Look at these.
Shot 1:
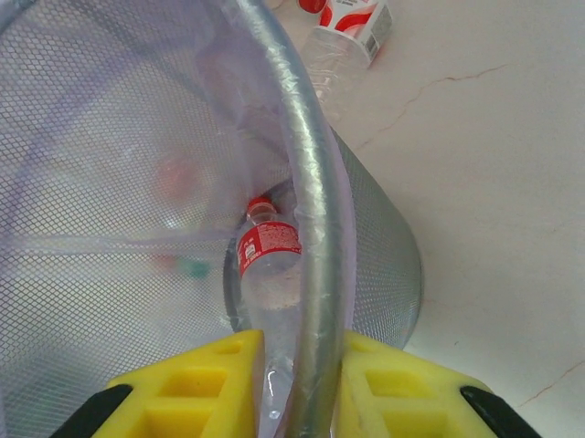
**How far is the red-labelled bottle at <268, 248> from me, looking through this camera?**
29.8 cm

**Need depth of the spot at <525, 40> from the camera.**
31.3 cm

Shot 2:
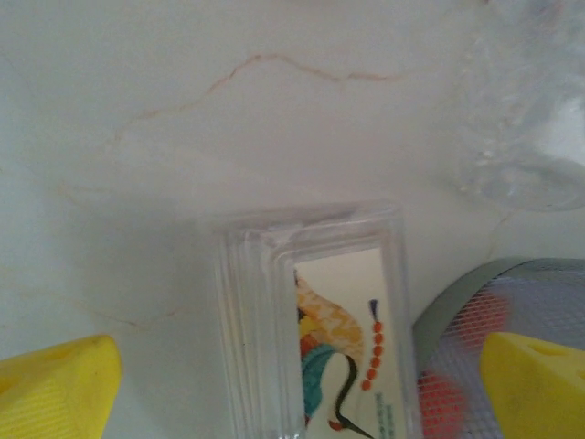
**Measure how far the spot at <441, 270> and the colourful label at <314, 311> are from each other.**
11.5 cm

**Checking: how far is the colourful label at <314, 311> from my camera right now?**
8.8 cm

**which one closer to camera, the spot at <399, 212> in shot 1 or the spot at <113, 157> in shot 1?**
the spot at <113, 157> in shot 1

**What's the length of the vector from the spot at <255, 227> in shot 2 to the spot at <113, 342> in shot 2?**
6.5 cm

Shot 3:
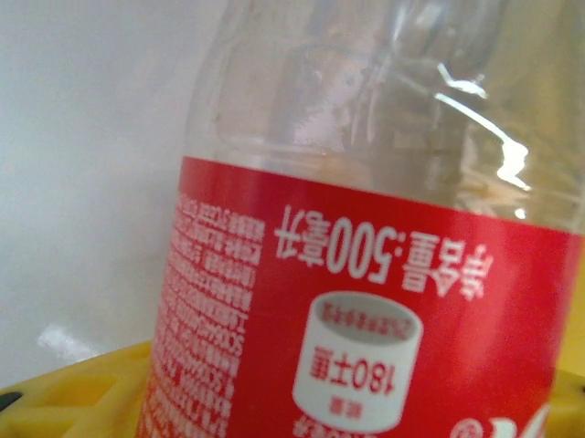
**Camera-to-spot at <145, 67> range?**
12.4 cm

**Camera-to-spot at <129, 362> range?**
7.5 cm

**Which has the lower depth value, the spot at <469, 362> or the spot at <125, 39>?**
the spot at <469, 362>

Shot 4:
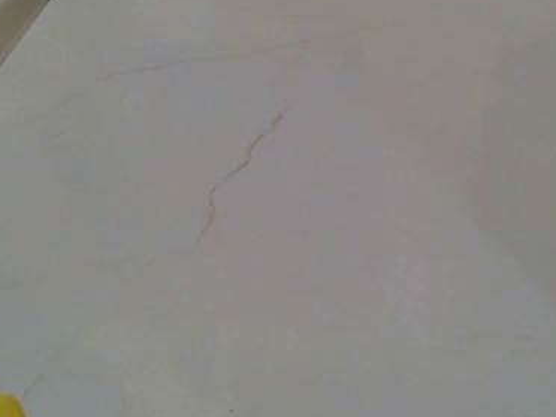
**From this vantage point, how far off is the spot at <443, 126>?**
30.3 cm

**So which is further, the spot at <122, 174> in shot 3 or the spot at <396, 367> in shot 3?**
the spot at <122, 174> in shot 3

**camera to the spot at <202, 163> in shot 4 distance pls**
31.5 cm

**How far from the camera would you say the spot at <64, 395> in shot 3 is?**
6.4 cm

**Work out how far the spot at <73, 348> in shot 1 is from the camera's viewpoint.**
25.3 cm

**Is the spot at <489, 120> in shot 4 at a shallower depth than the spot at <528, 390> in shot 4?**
no

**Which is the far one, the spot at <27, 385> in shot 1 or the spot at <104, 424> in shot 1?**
the spot at <27, 385> in shot 1

